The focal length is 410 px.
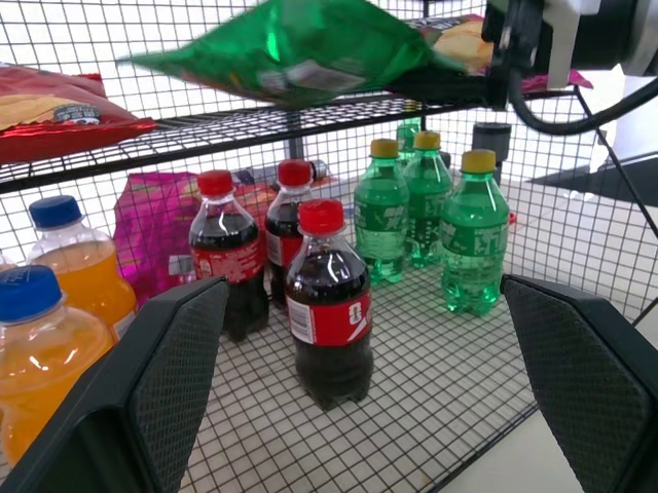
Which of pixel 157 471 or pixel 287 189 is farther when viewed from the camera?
pixel 287 189

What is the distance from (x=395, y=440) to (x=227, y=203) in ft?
0.752

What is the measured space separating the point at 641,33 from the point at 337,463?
300 millimetres

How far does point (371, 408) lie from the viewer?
0.309 metres

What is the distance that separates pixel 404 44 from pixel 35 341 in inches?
9.36

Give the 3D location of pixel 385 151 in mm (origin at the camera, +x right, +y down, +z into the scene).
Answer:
(59, -102, 410)

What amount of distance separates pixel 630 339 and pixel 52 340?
227 millimetres

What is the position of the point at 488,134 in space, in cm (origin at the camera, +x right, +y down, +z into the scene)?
(28.1, -20.4, 69.4)

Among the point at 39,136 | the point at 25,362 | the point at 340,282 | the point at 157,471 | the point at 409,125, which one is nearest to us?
the point at 157,471

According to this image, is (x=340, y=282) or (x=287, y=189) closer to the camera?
(x=340, y=282)

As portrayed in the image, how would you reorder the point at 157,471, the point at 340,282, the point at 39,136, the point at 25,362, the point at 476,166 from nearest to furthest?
the point at 157,471, the point at 39,136, the point at 25,362, the point at 340,282, the point at 476,166

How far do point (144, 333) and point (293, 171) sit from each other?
0.964 feet

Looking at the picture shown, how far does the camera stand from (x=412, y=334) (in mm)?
387

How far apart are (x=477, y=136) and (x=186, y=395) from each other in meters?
0.736

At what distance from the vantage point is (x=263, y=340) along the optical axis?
0.388 metres

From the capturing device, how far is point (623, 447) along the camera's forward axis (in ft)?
0.202

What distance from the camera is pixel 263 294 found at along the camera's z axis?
0.383 meters

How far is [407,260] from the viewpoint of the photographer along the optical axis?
0.493 m

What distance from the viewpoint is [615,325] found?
2.73 inches

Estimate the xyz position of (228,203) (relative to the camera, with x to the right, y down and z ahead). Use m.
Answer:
(-0.085, -0.041, 0.349)

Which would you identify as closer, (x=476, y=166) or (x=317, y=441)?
(x=317, y=441)

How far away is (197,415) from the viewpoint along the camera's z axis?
3.14 inches

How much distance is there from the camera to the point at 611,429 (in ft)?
0.210
